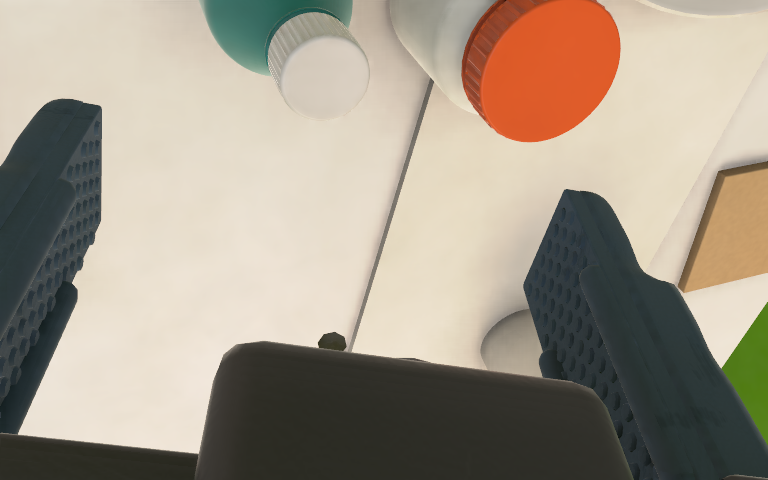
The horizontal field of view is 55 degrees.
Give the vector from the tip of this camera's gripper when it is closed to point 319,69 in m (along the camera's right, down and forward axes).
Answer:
(-0.005, -0.035, 0.026)

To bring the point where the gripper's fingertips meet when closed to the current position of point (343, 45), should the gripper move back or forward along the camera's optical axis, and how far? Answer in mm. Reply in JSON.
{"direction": "forward", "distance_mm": 25}

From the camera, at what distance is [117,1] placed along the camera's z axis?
0.293 meters

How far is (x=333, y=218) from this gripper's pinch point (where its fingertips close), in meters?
0.236

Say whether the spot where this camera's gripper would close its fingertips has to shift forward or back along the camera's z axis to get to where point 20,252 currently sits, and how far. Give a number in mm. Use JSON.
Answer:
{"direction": "back", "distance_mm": 53}

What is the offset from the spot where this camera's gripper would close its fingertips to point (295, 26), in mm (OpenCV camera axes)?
(-11, -46, 28)

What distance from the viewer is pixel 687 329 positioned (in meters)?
0.124

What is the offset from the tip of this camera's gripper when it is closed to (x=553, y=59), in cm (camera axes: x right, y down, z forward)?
(7.2, -5.8, 10.9)

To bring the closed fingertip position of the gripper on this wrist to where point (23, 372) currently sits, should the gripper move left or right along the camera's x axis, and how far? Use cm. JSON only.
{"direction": "left", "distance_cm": 4.5}

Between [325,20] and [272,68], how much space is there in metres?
0.018

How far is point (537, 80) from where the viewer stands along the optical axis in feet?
0.886

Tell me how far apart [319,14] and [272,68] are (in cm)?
1.8

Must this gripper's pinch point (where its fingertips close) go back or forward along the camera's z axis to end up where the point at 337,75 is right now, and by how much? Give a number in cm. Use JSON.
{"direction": "forward", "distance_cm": 2.9}

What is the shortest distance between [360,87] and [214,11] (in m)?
0.057

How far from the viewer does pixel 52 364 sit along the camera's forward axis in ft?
1.283

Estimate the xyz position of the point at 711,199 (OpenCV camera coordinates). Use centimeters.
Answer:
(21.4, -2.6, 48.1)

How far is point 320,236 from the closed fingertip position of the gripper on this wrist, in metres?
0.241

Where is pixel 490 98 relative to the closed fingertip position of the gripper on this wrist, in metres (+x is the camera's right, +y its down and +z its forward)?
(0.050, -0.044, 0.110)

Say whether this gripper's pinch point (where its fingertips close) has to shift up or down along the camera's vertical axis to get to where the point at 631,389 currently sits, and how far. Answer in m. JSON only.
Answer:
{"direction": "down", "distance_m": 0.031}

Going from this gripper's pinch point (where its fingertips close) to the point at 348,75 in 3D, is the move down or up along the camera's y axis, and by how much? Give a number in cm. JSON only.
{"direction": "up", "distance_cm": 3.4}
